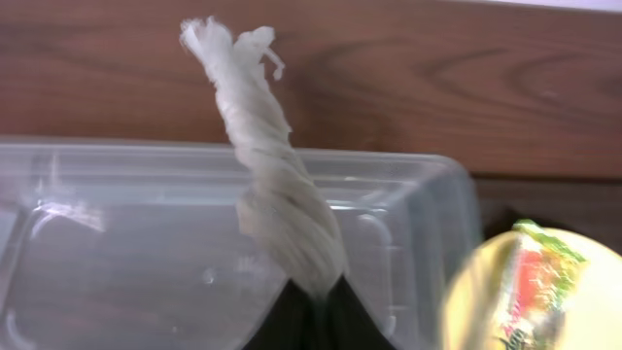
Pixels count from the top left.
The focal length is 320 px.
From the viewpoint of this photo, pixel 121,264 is 244mm away.
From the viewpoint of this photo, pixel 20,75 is 293mm away.
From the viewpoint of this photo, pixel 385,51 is 327mm away.
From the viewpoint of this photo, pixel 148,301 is 237mm away.
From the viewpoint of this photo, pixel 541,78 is 327mm away.
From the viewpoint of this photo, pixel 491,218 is 274mm away.
